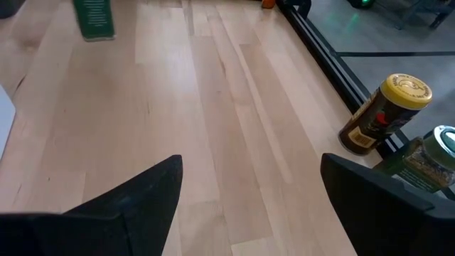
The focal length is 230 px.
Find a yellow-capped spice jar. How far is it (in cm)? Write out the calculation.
Pixel: (402, 96)
Opposite edges: (369, 98), (398, 128)
Size in the image = sqrt((398 - 369)^2 + (128 - 98)^2) = 42 px
Real size ≈ 4.8 cm
Depth = focal length * real size / size in the image = 230 * 4.8 / 42 = 26.3 cm
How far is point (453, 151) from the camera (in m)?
0.208
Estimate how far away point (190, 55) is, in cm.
40.3
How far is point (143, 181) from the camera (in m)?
0.077
